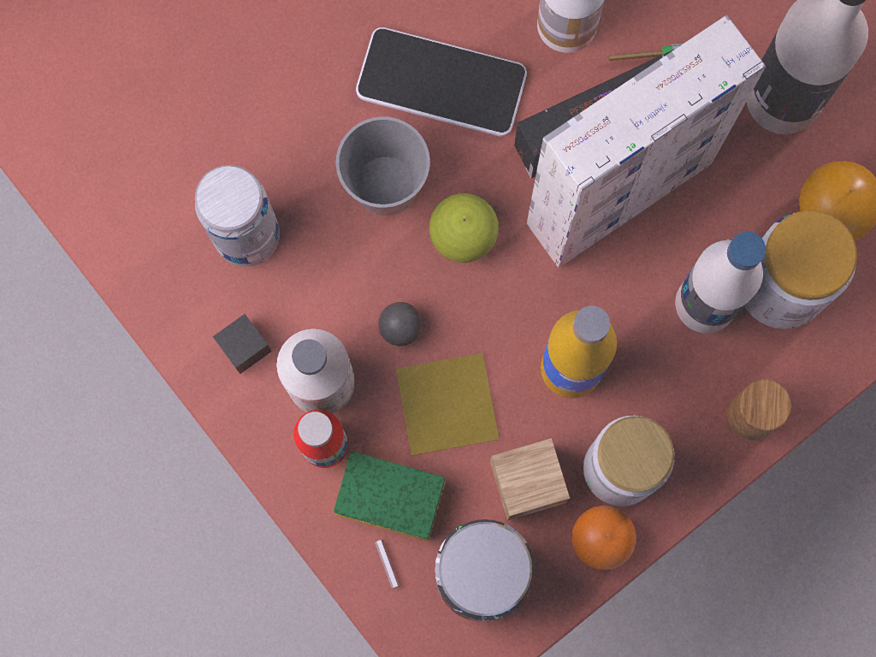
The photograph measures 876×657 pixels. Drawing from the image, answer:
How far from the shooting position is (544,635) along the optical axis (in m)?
1.57

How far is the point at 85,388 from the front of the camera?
2357mm

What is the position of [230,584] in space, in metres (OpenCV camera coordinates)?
(-0.286, 0.354, 2.306)

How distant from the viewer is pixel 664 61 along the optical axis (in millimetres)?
1377

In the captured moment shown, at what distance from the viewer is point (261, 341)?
1.59 metres

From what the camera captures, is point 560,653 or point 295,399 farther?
point 560,653

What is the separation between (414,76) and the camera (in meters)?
1.67

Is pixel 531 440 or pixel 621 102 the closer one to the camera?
pixel 621 102

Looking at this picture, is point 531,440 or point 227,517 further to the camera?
point 227,517

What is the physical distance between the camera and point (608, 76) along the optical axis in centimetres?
167.6

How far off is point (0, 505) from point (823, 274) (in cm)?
130.1

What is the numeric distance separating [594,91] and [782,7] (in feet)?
0.79

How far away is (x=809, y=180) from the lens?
5.264ft

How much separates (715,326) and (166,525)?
39.76 inches

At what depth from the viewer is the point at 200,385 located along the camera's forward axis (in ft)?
5.32

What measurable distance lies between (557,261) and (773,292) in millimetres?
220

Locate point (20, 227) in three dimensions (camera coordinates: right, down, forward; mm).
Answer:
(-601, -144, 2401)
